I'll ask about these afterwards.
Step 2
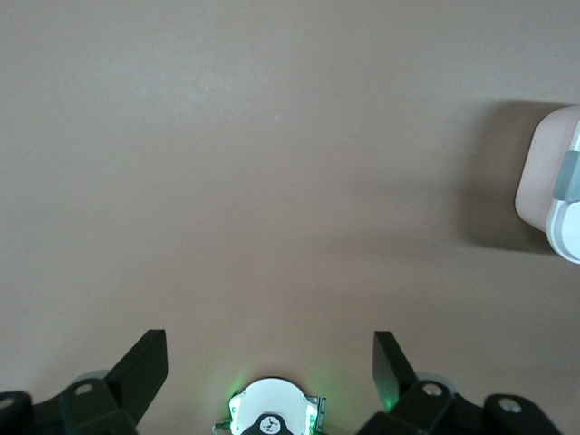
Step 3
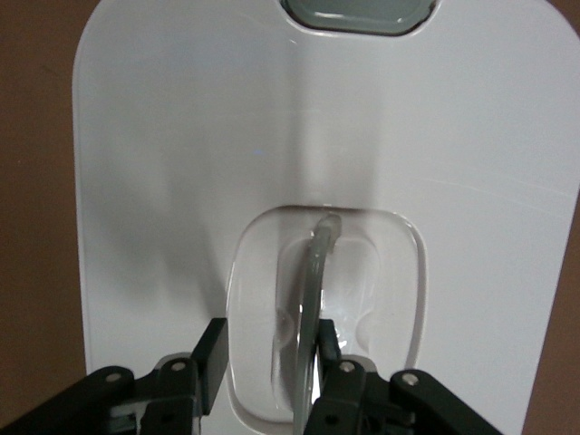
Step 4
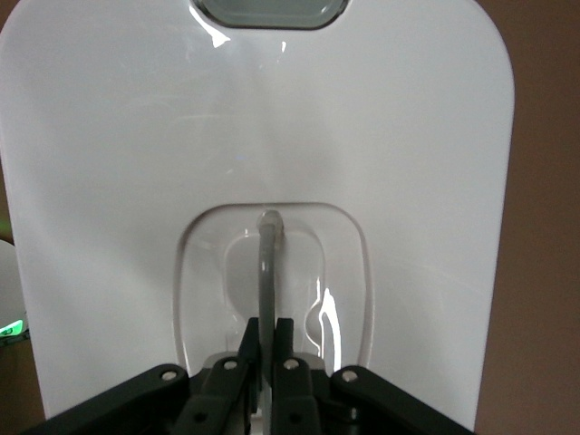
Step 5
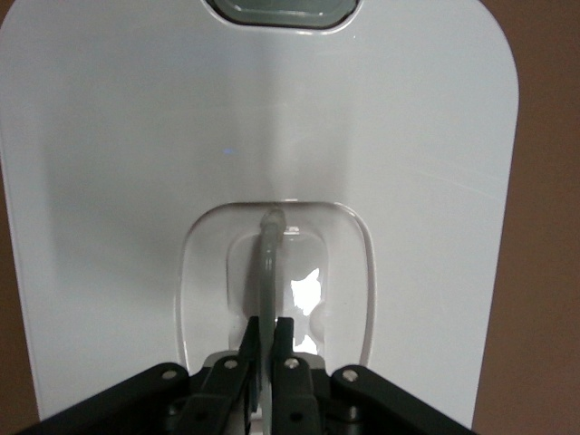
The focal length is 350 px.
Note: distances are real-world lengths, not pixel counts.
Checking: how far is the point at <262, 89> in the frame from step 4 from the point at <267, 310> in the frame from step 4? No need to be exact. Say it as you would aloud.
ninety-eight millimetres
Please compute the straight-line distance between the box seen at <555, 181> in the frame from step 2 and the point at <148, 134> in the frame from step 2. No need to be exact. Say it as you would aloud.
six hundred fifty-two millimetres
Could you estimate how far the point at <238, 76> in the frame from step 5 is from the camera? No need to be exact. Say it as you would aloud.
one hundred sixty-nine millimetres
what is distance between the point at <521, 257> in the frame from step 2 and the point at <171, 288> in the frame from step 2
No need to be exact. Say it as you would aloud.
six hundred fifty-three millimetres
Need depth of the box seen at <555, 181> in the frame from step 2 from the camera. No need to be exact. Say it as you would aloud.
five hundred nine millimetres
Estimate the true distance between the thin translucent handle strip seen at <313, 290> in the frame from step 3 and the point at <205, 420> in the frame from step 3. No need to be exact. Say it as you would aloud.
one hundred four millimetres
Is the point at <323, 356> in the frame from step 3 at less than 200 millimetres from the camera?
yep
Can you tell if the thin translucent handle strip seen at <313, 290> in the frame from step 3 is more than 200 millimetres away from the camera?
nope
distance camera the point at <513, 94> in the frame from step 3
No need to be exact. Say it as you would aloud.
one hundred sixty millimetres
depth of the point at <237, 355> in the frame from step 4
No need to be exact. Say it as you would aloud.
one hundred twenty-eight millimetres
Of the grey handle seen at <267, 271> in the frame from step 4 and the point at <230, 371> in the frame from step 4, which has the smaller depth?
the point at <230, 371> in the frame from step 4
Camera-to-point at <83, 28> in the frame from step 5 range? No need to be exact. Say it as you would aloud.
one hundred sixty millimetres
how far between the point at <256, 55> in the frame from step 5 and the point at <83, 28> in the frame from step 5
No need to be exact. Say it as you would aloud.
seventy-nine millimetres
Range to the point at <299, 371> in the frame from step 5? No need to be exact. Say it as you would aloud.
one hundred fifteen millimetres
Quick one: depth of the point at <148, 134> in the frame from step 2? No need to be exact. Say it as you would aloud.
six hundred twelve millimetres
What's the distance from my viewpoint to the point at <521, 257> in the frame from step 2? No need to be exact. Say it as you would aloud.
six hundred twenty-five millimetres
